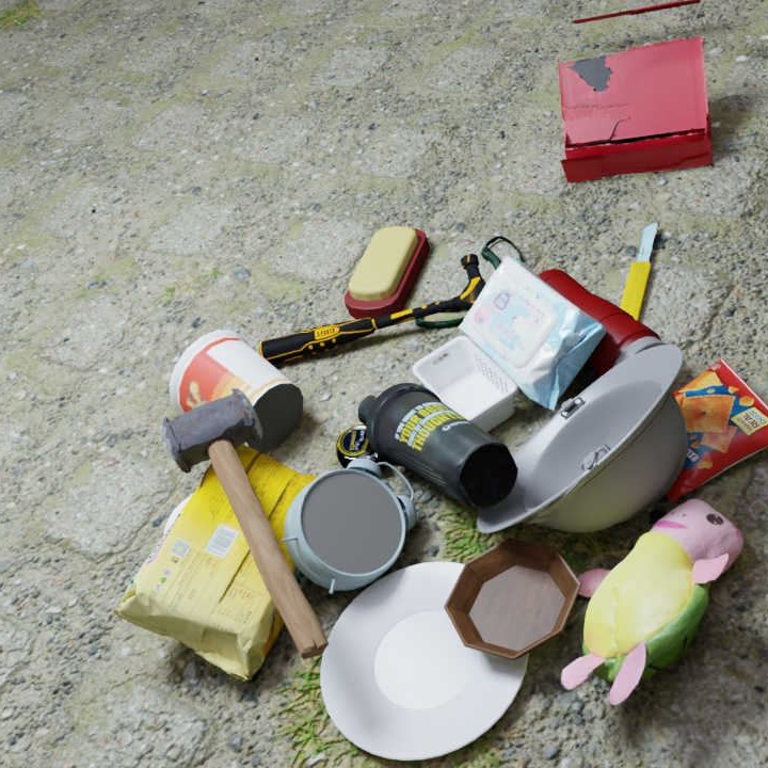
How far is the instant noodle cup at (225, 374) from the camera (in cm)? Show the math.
Edges: (184, 351), (285, 439)
True size across the view ≈ 16.6 cm
Size in the image = √((285 − 184)² + (439 − 351)²) = 134 px
Focal length ≈ 980 px
Depth = focal length × true size / size in the image = 980 × 16.6 / 134 = 121.4 cm
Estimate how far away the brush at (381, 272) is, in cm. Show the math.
Edges: (407, 227), (366, 318)
True size across the view ≈ 14.0 cm
Size in the image = √((407 − 366)² + (318 − 227)²) = 100 px
Depth = focal length × true size / size in the image = 980 × 14.0 / 100 = 137.2 cm
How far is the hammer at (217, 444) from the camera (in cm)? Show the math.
Edges: (201, 404), (314, 657)
True size across the view ≈ 27.3 cm
Size in the image = √((314 − 201)² + (657 − 404)²) = 277 px
Depth = focal length × true size / size in the image = 980 × 27.3 / 277 = 96.6 cm
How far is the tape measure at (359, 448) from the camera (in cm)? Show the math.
Edges: (356, 425), (375, 462)
True size across the view ≈ 4.9 cm
Size in the image = √((375 − 356)² + (462 − 425)²) = 42 px
Depth = focal length × true size / size in the image = 980 × 4.9 / 42 = 114.3 cm
